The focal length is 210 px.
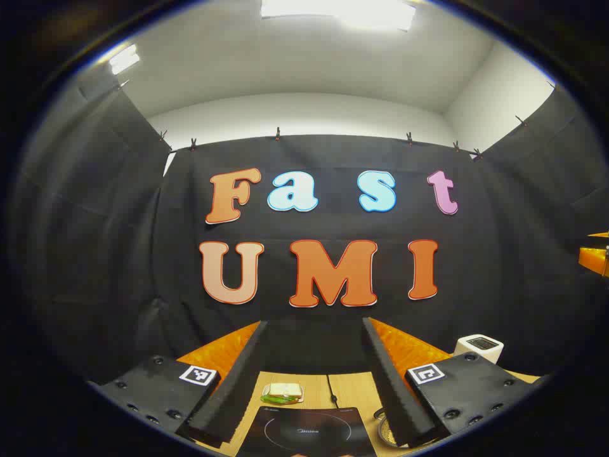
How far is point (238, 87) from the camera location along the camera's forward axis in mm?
1947

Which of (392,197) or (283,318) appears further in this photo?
(392,197)

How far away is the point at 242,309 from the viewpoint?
0.750 meters

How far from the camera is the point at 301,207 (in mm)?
901

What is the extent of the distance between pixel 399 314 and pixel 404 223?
1.508 ft

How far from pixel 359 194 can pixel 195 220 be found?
0.814m

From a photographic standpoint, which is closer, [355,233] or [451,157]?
[355,233]

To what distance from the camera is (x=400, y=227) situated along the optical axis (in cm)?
82.7

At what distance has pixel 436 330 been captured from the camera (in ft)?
2.202

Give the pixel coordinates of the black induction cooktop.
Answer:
[307,431]

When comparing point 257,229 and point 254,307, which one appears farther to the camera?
point 257,229

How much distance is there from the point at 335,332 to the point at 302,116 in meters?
2.366

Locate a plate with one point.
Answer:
(301, 400)

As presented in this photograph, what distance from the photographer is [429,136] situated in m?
1.981

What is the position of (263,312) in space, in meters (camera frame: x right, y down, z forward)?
(-0.169, 0.389, 0.744)

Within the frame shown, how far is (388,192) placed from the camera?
2.968 ft

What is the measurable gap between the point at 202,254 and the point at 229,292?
0.786ft

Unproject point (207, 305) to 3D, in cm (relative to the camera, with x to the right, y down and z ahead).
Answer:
(-43.3, 38.4, 75.4)

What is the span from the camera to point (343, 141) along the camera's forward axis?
3.574 ft
